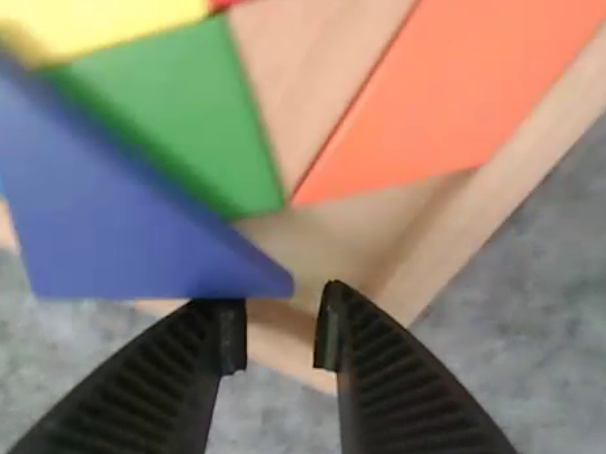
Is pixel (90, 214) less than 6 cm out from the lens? no
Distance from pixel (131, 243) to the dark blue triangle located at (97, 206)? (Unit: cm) 1.0 cm
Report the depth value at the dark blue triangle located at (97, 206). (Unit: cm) 10.7 cm
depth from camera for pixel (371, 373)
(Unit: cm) 10.0 cm
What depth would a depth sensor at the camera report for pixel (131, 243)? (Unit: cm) 11.1 cm
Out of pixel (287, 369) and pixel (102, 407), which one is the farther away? pixel (287, 369)
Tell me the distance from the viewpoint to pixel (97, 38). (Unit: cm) 9.7 cm
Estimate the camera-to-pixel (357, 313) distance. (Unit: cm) 11.5 cm
